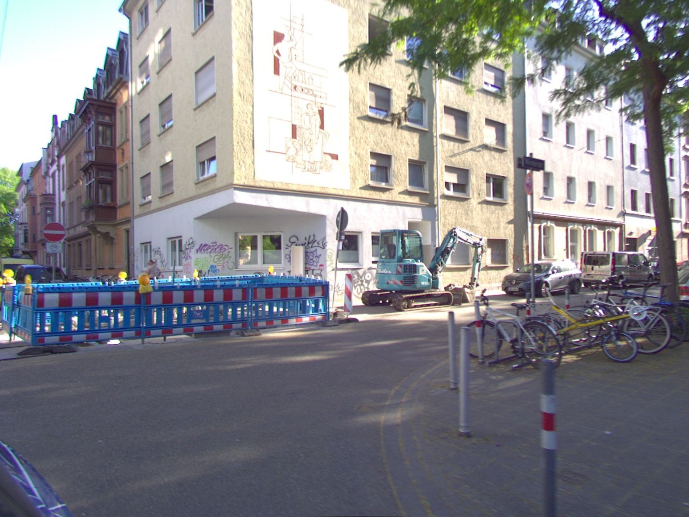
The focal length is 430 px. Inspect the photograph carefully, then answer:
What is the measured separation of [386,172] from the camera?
694 inches

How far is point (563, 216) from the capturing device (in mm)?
24998

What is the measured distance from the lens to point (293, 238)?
52.2 ft

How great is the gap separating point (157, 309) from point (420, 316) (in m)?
7.96

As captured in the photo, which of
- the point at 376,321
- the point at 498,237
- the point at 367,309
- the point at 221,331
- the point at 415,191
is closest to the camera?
the point at 221,331

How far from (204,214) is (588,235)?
23352 mm

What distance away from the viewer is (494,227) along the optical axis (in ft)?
70.0

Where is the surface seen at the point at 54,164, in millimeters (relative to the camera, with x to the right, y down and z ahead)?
(-28682, -9087, 43895)

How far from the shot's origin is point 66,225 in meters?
40.1

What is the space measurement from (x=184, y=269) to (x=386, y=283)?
8261 millimetres

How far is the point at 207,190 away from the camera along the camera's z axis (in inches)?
610

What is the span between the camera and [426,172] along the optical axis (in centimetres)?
1891

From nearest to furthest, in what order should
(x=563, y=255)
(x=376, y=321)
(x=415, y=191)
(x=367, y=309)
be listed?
1. (x=376, y=321)
2. (x=367, y=309)
3. (x=415, y=191)
4. (x=563, y=255)

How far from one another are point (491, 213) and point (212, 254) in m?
13.4

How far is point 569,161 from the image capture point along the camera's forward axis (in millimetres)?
25644

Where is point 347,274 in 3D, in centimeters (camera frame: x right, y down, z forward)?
(14, 58, 1628)

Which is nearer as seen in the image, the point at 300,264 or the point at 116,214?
the point at 300,264

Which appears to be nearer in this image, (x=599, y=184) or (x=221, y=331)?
(x=221, y=331)

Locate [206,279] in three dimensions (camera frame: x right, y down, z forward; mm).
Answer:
(-5144, 758, 16342)

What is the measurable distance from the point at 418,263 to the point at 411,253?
43 cm

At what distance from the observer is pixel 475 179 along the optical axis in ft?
67.5

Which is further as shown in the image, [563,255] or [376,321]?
[563,255]

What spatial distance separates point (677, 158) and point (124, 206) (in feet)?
142
